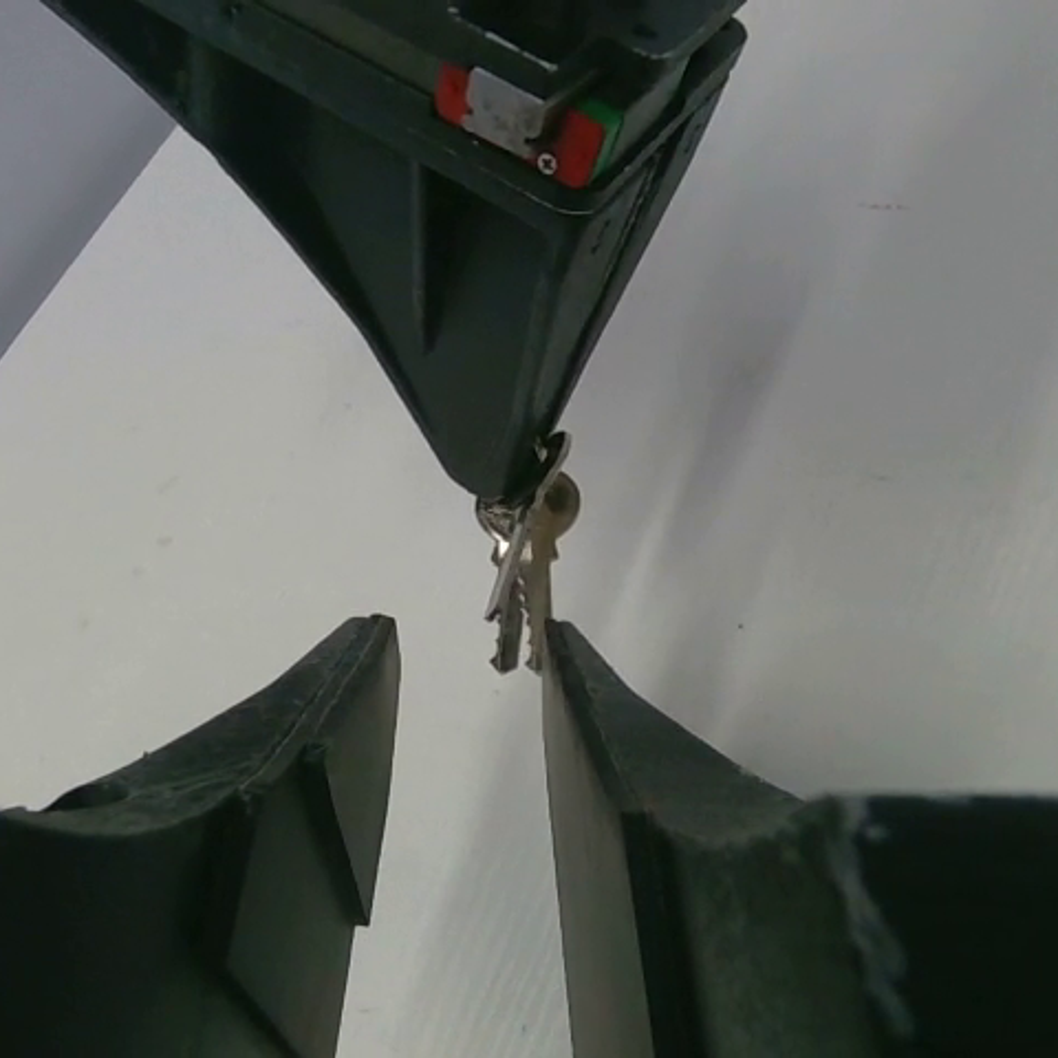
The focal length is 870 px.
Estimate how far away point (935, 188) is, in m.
0.248
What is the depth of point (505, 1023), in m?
0.193
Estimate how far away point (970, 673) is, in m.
0.182
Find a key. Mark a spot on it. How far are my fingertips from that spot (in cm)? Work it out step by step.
Where the fingertips would meet: pixel (465, 631), depth ≈ 15.0 cm
Key: pixel (558, 508), depth ≈ 17.1 cm
Forward = object depth − fingertip depth = 17.1 − 15.0 = 2.1 cm
Right of the fingertips ≈ 1.8 cm
Down from the fingertips ≈ -2.2 cm
Total distance = √(forward² + right² + down²) = √(2.1² + 1.8² + (-2.2)²) = 3.5 cm
